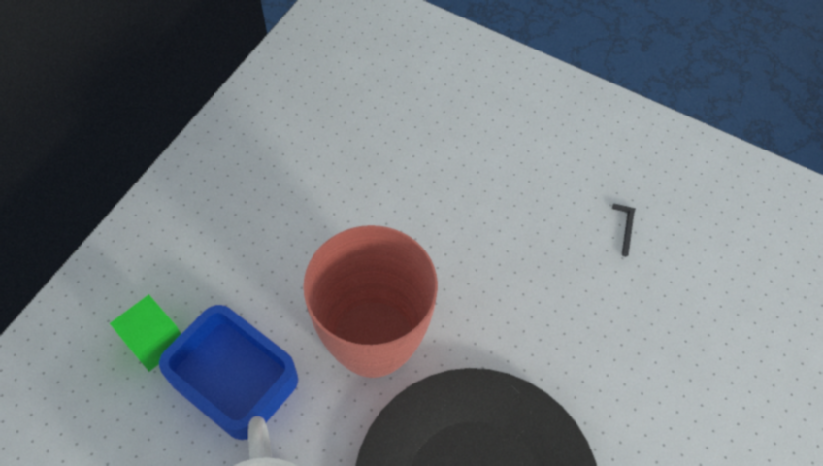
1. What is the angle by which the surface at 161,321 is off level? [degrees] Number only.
0
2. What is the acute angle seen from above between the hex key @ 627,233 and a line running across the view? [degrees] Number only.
76
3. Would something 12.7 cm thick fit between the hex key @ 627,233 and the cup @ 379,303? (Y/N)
Y
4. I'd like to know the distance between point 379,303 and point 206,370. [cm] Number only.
14.6
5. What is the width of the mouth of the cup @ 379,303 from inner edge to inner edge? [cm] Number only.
8.9
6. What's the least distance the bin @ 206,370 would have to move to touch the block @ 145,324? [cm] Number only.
0.5
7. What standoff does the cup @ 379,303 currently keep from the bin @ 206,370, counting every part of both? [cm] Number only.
2.7
